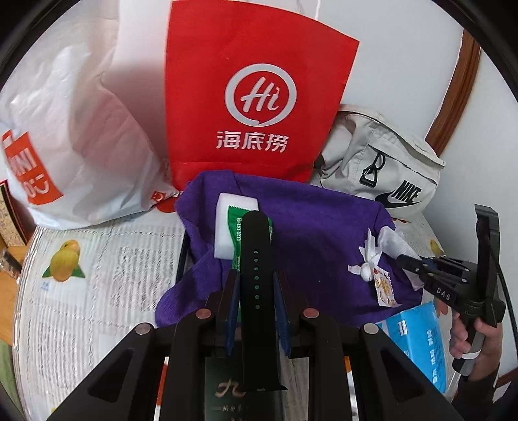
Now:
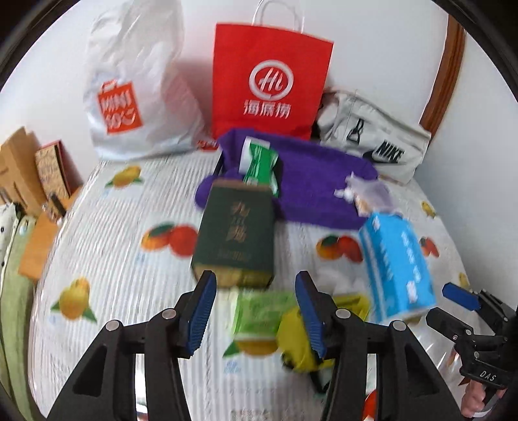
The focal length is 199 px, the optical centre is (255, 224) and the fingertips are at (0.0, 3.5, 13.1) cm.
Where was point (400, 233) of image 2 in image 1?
[426, 330]
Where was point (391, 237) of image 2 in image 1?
[418, 340]
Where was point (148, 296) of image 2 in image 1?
out of view
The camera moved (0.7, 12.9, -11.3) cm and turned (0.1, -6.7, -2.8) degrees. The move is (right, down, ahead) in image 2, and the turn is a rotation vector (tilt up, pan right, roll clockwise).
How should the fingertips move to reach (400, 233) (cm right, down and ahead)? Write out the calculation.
Match in image 1: (426, 330)
Lens distortion: too large to triangulate
Estimated depth: about 23.5 cm
Right of the camera: about 21.2 cm
Down from the camera: about 1.2 cm
Offset = (right, down, depth) - fingertips = (21.2, 1.2, 23.5) - (0.0, 3.5, 13.1) = (21.2, -2.3, 10.4) cm
Would the fingertips close on that exact spot? no
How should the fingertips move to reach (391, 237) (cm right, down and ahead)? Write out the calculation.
Match in image 1: (418, 340)
Lens distortion: too large to triangulate
Estimated depth: about 22.9 cm
Right of the camera: about 18.8 cm
Down from the camera: about 1.8 cm
Offset = (right, down, depth) - fingertips = (18.8, 1.8, 22.9) - (0.0, 3.5, 13.1) = (18.8, -1.7, 9.8) cm
Would the fingertips close on that exact spot? no
